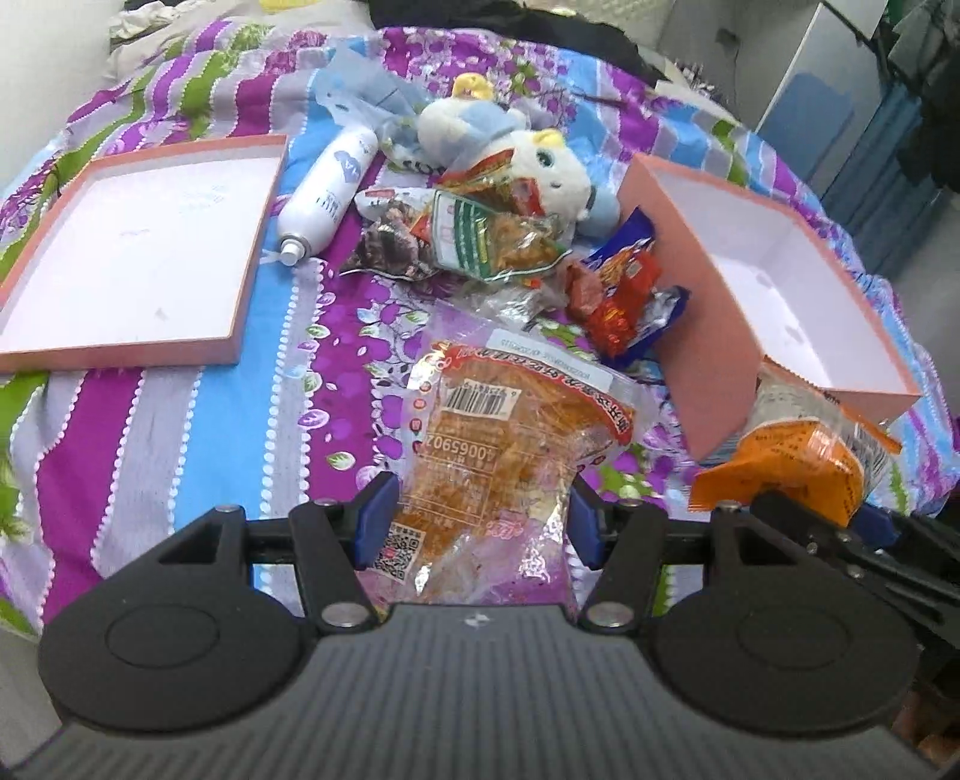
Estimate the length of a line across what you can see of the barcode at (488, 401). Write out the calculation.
Actual size ≈ 2.5 cm
Opposite edges: (448, 393), (513, 406)
Apparent size = √((513 − 448)² + (406 − 393)²) = 66 px
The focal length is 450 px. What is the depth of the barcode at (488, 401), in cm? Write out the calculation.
Depth = focal length × actual size ÷ apparent size = 450 × 2.5 ÷ 66 = 17.0 cm
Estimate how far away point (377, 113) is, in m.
0.49
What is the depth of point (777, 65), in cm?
130.1
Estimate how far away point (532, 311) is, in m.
0.40
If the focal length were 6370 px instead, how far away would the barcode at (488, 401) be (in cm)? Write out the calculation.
Depth = focal length × actual size ÷ apparent size = 6370 × 2.5 ÷ 66 = 241.3 cm
